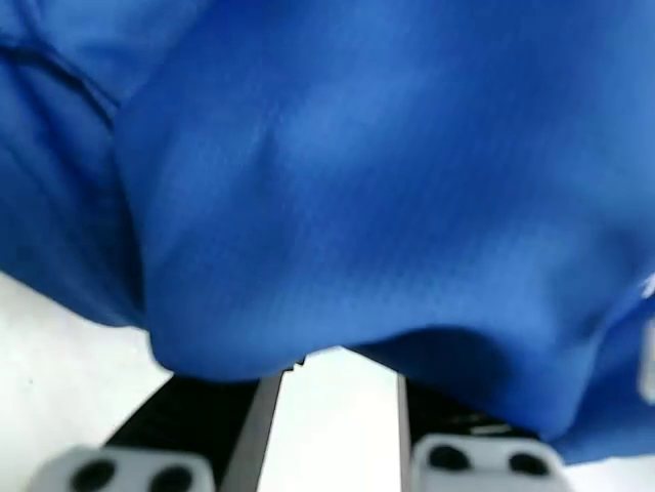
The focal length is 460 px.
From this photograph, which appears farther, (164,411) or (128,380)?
(128,380)

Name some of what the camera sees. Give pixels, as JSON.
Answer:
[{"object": "blue shirt", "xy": [358, 185]}]

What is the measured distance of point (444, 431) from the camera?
84mm

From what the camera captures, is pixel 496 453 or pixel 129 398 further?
pixel 129 398

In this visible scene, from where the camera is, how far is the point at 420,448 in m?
0.077

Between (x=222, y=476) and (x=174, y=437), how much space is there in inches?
0.51

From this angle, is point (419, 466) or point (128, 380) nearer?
point (419, 466)

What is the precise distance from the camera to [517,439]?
0.081 metres

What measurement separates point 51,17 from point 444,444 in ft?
0.346

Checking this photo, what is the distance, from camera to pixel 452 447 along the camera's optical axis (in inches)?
3.06

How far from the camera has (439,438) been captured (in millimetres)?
80

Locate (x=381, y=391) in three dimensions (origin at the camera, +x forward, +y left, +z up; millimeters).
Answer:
(143, -20, -46)

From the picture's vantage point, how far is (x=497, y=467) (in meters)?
0.073

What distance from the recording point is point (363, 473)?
158 mm

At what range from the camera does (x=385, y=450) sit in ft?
0.506

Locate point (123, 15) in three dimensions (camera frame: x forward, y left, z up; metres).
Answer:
(0.091, 0.037, 0.043)

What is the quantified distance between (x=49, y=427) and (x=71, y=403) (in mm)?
14

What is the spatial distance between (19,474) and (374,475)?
119 mm
